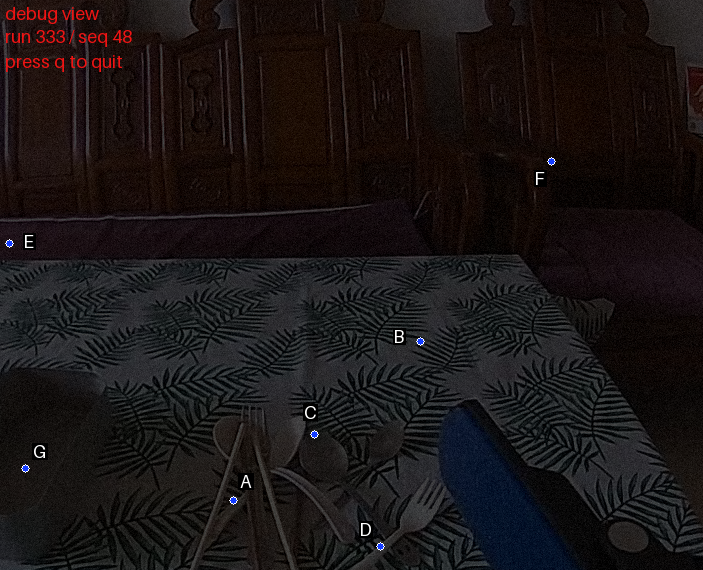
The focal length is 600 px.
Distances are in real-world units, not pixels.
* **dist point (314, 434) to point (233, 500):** 11.5 cm
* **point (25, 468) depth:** 47.9 cm
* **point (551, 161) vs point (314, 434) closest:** Point (314, 434)
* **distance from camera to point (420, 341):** 73.3 cm
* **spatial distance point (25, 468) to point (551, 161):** 147.3 cm
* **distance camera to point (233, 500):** 48.1 cm
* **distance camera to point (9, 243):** 131.0 cm
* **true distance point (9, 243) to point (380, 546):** 126.7 cm
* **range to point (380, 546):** 43.4 cm
